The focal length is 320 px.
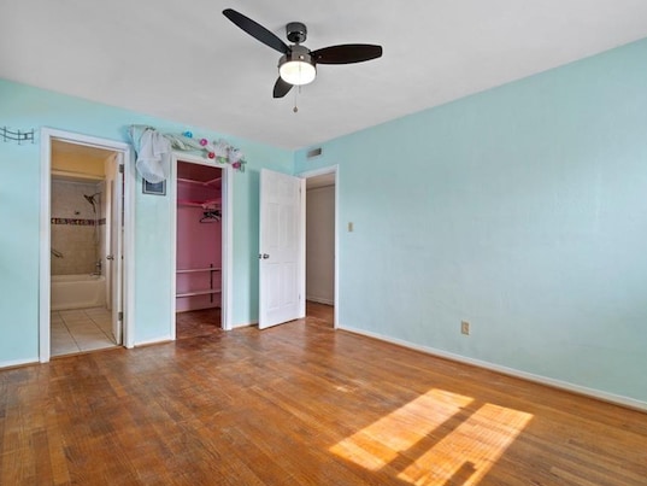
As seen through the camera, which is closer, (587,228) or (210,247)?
(587,228)

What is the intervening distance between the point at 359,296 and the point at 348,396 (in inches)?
70.9

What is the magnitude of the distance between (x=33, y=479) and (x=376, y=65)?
328cm

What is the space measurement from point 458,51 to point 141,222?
3.49 m

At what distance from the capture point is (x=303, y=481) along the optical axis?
1.57 metres

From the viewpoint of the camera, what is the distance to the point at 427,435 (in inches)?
75.9

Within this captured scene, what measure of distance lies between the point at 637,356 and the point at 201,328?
175 inches

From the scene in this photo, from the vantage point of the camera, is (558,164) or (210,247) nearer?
(558,164)

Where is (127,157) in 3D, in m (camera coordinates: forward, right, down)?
(3.62, -2.11, -0.92)

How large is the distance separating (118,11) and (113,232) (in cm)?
249

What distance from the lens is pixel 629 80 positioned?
87.9 inches

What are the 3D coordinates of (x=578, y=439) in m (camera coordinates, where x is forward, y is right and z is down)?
(1.84, 1.52, 1.16)

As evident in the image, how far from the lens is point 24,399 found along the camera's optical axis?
243cm

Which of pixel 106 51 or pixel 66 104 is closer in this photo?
pixel 106 51

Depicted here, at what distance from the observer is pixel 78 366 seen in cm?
308

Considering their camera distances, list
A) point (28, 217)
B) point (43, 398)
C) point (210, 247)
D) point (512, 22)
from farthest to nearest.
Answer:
point (210, 247)
point (28, 217)
point (43, 398)
point (512, 22)

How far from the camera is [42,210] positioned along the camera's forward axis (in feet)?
10.4

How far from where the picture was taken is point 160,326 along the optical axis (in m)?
3.83

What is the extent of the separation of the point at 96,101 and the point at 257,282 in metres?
2.71

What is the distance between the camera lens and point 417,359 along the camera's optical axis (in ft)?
10.5

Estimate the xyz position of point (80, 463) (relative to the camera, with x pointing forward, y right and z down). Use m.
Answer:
(1.72, -1.25, 1.14)

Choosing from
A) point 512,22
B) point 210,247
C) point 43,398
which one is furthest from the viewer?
point 210,247

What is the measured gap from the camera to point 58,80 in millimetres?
2986
